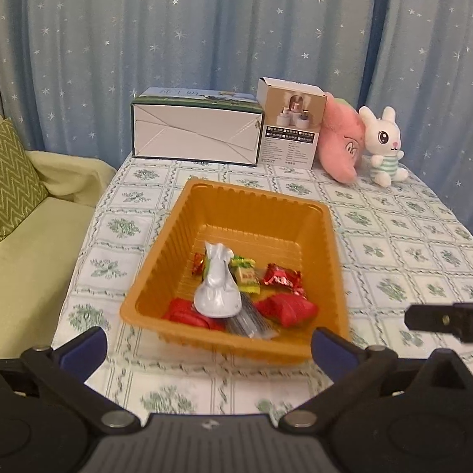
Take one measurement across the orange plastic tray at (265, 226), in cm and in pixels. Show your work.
Physical size ≈ 21.2 cm
Edge pixels: (148, 253), (342, 290)
Size in pixels = √((342 - 148)² + (290 - 253)²) = 197 px
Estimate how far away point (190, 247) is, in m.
0.43
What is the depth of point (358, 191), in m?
0.61
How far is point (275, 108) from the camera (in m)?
0.59
